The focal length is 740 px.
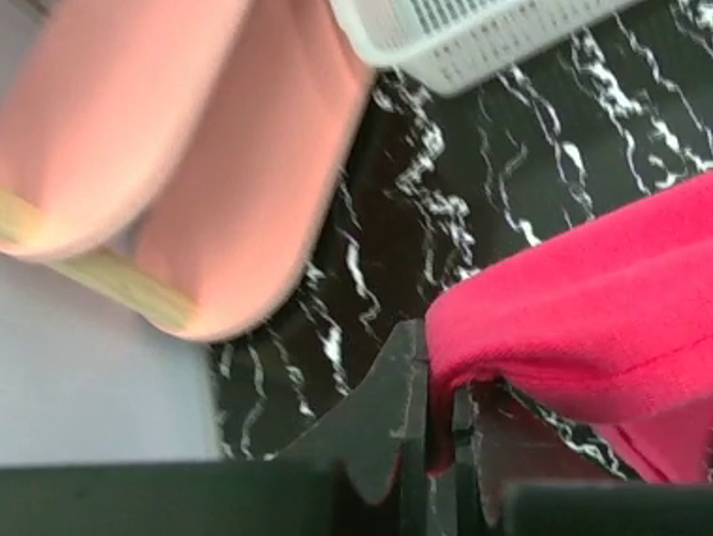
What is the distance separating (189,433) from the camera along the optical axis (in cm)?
61.1

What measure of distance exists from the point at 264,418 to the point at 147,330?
134 millimetres

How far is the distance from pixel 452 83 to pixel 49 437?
0.400 metres

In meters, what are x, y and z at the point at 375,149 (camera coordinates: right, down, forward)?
(0.018, -0.105, 0.648)

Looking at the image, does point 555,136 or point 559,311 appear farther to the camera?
point 555,136

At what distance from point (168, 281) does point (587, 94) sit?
0.385m

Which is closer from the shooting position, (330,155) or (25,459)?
(25,459)

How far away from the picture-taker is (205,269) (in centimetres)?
63.9

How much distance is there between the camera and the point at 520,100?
59.9 centimetres

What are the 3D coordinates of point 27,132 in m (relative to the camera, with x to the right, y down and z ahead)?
(-0.228, -0.095, 0.541)

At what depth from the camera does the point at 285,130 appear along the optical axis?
26.22 inches

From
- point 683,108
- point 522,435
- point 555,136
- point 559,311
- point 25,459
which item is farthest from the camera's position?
point 555,136

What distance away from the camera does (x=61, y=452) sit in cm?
51.0

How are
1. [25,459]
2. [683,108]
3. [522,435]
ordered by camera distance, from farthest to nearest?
[683,108]
[25,459]
[522,435]

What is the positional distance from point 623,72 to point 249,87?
347mm

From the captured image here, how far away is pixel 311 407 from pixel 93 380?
0.159 m

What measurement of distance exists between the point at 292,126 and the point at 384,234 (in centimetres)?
13.8

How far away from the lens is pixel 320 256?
0.628 meters

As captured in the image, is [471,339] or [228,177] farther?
[228,177]

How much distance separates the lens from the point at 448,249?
22.63 inches

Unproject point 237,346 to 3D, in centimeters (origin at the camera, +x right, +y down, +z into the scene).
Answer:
(-9.6, 6.5, 63.0)

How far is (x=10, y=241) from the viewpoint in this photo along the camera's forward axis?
0.486 m

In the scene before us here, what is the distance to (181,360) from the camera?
25.38 inches
